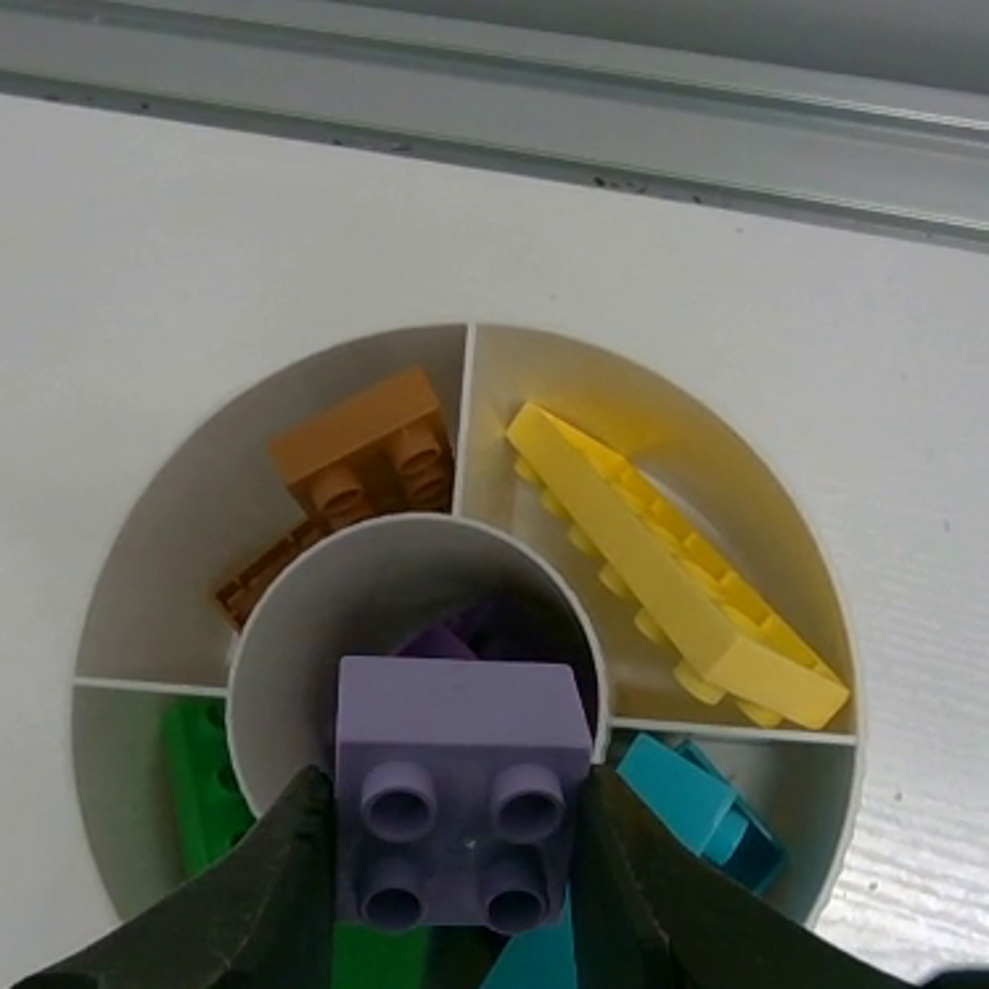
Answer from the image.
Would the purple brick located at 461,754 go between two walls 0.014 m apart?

no

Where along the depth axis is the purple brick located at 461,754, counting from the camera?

about 0.131 m

